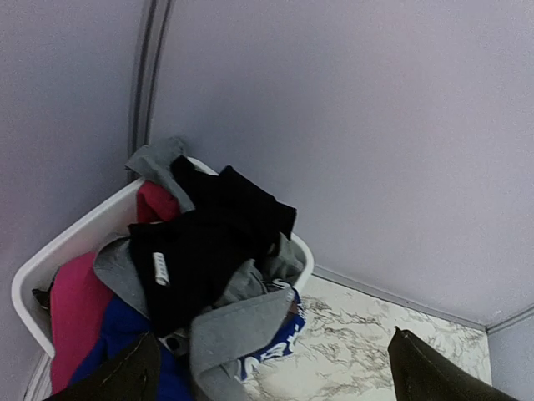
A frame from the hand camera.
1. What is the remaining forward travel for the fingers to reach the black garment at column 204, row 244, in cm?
16.1 cm
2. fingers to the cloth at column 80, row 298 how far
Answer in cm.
26.7 cm
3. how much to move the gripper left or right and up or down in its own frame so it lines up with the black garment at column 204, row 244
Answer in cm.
left by 6.6 cm and down by 5.5 cm
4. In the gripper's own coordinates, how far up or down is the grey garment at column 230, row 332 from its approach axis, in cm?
down by 9.1 cm
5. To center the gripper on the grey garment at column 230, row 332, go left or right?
left
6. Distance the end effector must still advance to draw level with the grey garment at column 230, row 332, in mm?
85 mm
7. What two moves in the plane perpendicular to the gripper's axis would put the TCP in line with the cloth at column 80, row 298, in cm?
left by 21.2 cm and down by 10.9 cm
